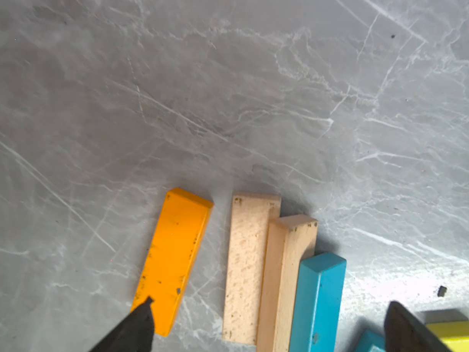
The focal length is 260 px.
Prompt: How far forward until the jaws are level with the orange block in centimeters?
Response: Approximately 5.8cm.

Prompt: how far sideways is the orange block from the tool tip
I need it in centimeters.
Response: 6.1cm left.

